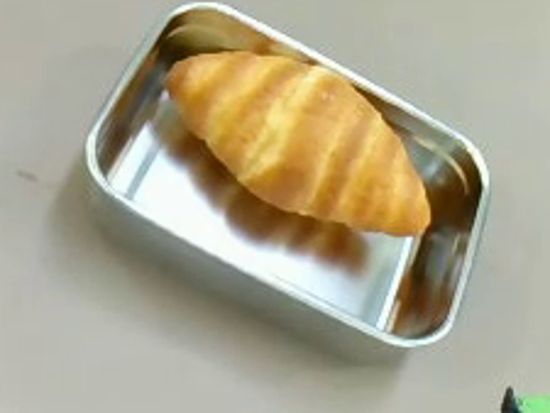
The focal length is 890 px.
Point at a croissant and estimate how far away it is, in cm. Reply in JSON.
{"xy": [282, 123], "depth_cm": 42.1}
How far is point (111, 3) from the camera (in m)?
0.489
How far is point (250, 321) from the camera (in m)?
0.422
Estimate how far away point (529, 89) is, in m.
0.561
